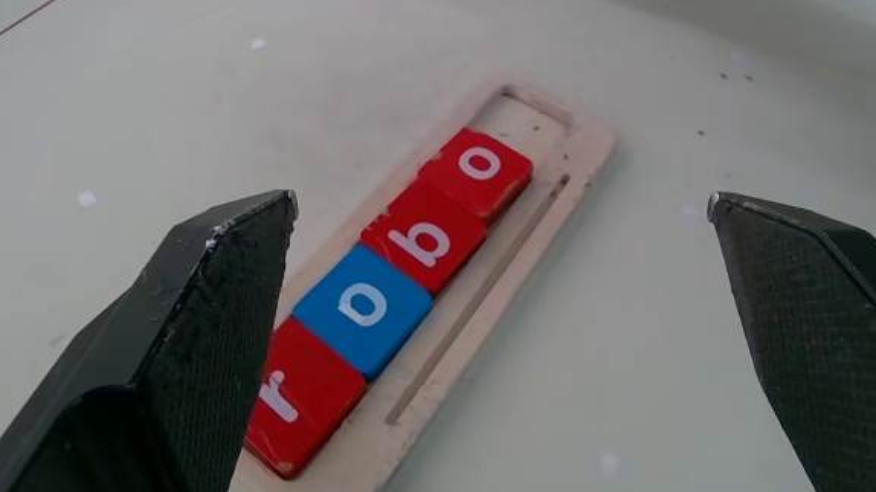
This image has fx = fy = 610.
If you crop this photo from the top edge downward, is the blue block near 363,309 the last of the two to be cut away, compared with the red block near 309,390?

no

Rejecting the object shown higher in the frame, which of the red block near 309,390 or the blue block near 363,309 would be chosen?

the red block

